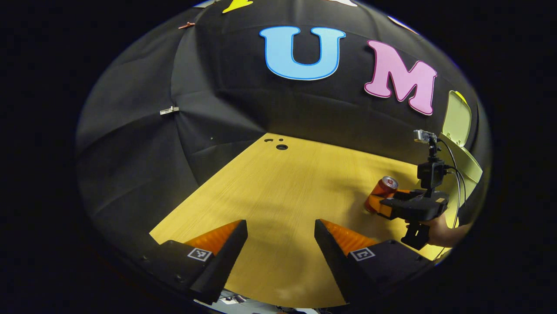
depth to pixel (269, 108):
60.4 centimetres.
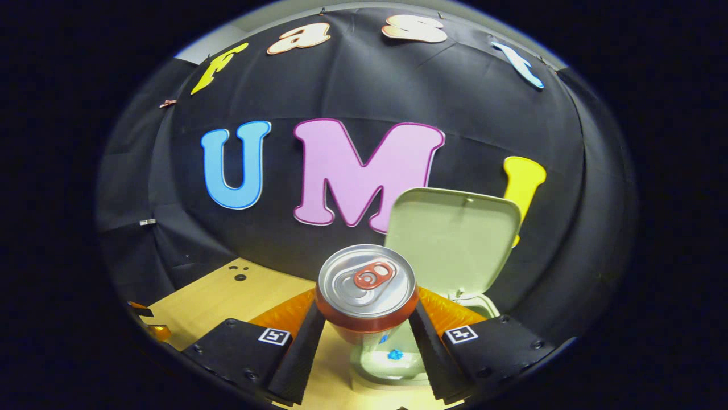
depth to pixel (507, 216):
18.6 centimetres.
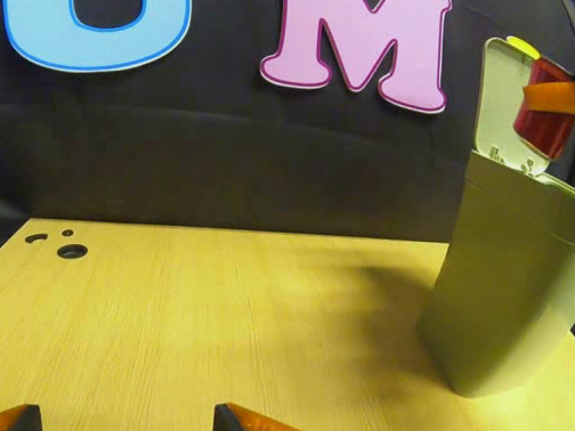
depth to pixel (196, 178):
62.4 centimetres.
